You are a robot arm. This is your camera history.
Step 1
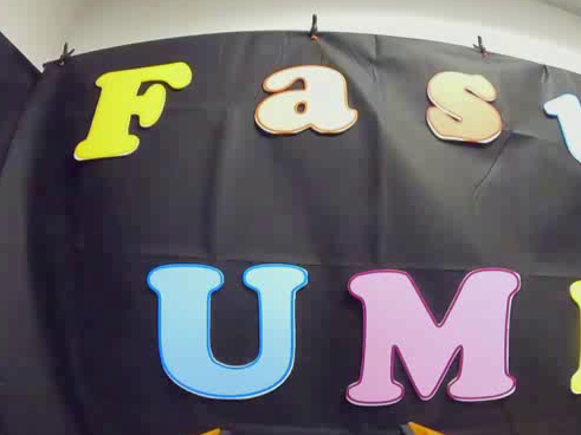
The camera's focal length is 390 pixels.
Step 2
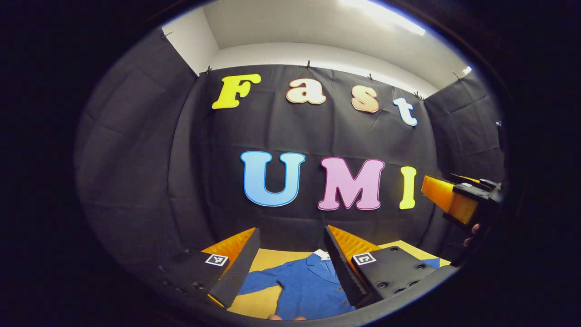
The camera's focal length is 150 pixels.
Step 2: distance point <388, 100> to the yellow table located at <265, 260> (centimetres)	139
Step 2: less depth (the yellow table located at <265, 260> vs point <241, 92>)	yellow table located at <265, 260>
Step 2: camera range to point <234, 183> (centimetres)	73
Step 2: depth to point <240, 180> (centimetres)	73
